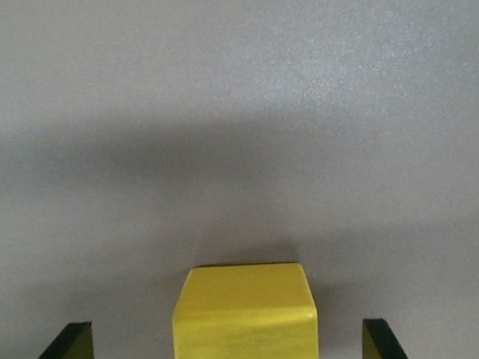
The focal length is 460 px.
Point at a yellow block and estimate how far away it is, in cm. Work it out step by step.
Pixel: (245, 351)
Edge pixels: (174, 357), (318, 350)
Apparent size = √((318 - 174)² + (357 - 350)²) = 144 px
True size ≈ 5.0 cm
Depth = focal length · true size / apparent size = 460 · 5.0 / 144 = 16.0 cm
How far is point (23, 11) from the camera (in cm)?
19.1
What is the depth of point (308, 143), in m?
0.197
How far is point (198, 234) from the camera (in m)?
0.201
